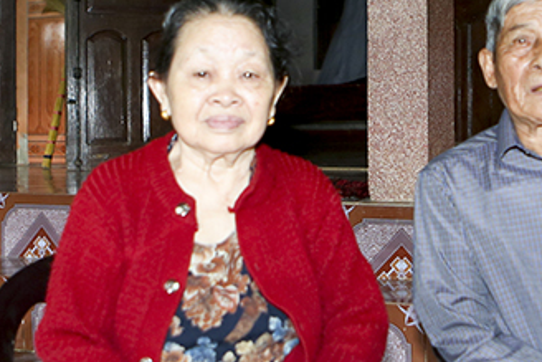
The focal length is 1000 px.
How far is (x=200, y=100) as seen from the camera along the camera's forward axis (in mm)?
1787

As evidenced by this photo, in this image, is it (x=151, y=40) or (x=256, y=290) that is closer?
(x=256, y=290)

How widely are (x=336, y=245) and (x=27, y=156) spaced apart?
18.6 ft

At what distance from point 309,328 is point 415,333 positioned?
1.28 m

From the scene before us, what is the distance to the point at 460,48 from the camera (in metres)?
4.58

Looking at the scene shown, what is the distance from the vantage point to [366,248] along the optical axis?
11.5 feet

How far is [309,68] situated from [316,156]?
90.9 inches

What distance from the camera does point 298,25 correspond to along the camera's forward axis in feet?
31.0

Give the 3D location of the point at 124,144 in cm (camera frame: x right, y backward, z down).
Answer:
(-90, -642, -23)

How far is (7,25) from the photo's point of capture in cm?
718

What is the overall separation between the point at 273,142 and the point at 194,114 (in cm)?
566

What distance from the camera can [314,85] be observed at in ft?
28.6

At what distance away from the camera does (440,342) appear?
1727mm

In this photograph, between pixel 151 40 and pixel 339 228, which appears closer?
pixel 339 228

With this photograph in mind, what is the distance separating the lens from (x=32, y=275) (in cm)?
181

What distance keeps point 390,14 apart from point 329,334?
2193 mm

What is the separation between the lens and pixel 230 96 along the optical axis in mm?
1780

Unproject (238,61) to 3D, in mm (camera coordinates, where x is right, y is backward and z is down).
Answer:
(-56, -1801, -212)

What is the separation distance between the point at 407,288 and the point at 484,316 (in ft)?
5.13

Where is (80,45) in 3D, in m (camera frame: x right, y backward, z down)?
(-1.13, -6.18, -0.81)
